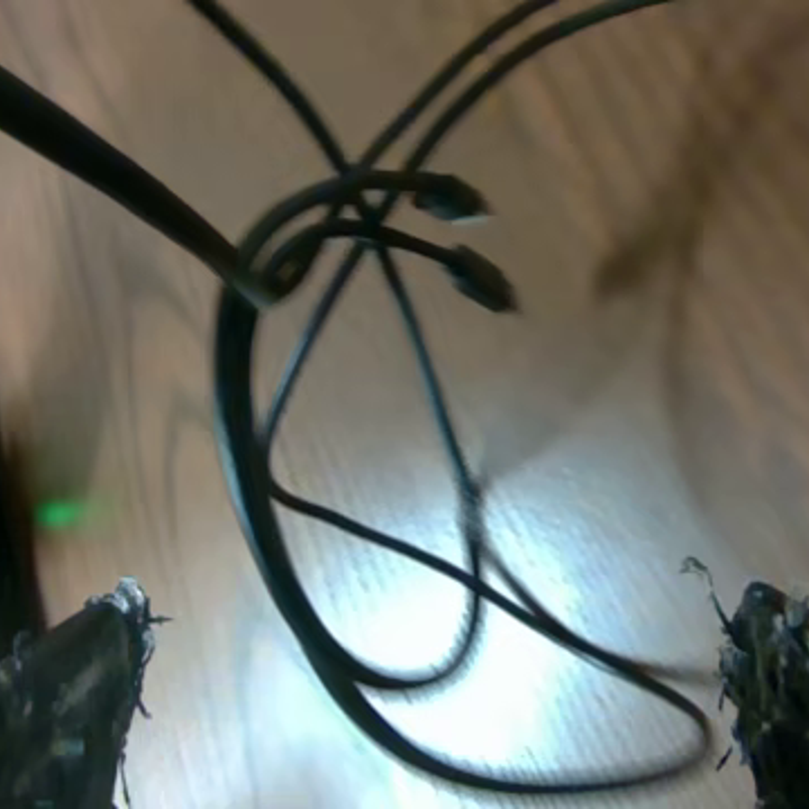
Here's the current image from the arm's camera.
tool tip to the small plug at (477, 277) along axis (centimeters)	21.4
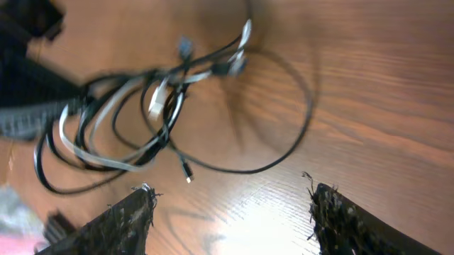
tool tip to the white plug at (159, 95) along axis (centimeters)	11.1
